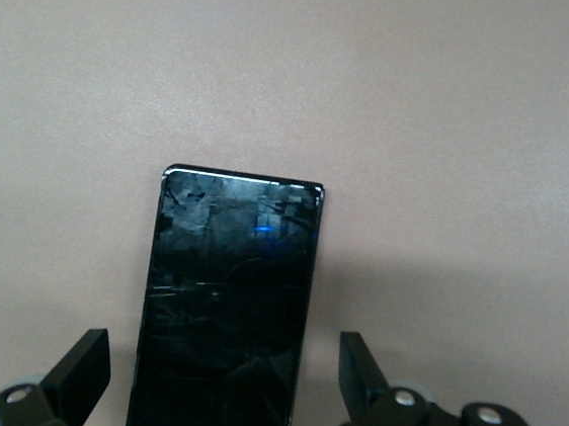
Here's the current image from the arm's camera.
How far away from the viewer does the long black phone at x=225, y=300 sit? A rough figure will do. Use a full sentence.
The long black phone at x=225, y=300 has a depth from the camera of 17 cm.

